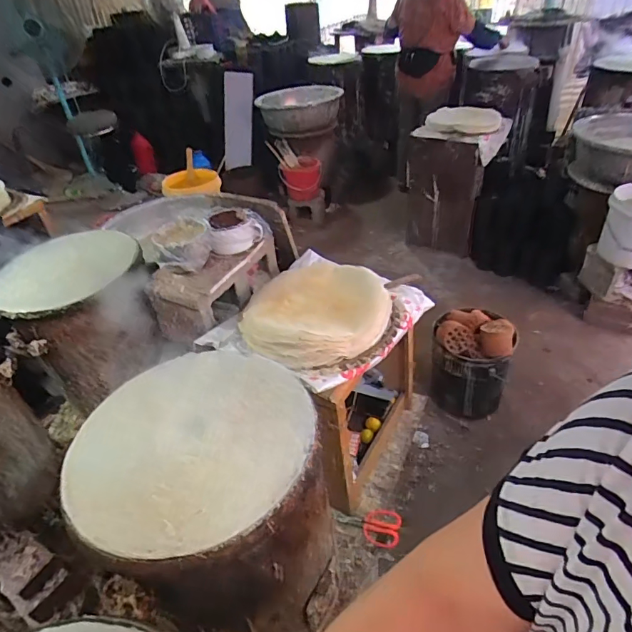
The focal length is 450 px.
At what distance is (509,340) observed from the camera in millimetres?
1475

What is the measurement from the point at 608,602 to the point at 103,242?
4.349 feet

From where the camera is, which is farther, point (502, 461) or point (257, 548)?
point (502, 461)

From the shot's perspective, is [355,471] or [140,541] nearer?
[140,541]

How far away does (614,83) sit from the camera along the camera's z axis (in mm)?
2060

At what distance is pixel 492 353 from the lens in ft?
4.863

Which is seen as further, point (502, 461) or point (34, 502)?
point (502, 461)

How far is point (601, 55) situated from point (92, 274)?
254.6 centimetres

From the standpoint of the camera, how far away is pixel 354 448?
4.433 ft

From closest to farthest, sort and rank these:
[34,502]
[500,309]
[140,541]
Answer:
[140,541] → [34,502] → [500,309]

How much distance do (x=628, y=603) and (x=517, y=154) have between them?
2.533 meters

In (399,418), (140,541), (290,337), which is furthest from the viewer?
(399,418)

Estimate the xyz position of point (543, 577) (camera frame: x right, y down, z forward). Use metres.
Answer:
(0.136, 0.156, 0.266)

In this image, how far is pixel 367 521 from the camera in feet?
4.026

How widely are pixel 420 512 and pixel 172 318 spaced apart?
0.966 metres

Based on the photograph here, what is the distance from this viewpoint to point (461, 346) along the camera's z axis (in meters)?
1.495

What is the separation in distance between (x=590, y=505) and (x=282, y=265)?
1311 mm

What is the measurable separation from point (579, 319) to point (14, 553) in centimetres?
214.1

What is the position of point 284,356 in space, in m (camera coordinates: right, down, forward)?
(-0.074, 0.094, 1.046)

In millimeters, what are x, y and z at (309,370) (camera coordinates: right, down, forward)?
(-16, 128, 1044)

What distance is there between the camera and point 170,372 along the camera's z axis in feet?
2.543

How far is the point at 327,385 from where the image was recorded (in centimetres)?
97.6

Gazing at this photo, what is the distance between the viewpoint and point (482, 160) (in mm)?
2135
